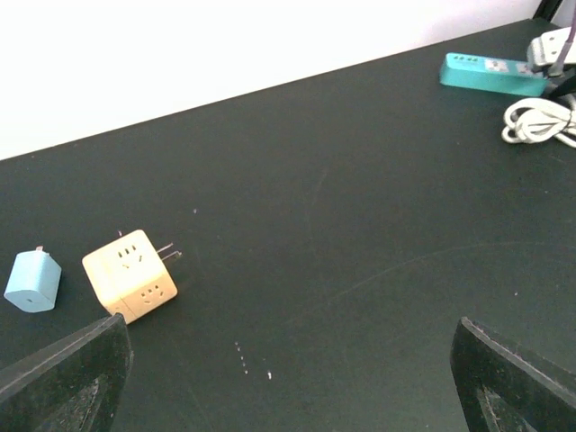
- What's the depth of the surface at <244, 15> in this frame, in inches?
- 19.2 inches.
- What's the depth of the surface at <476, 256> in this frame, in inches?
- 14.9 inches.
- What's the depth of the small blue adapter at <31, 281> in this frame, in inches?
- 12.2 inches.
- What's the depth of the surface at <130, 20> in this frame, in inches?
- 16.9 inches.
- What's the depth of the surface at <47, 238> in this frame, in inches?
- 15.4 inches.
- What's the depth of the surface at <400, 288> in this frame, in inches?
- 14.0 inches.
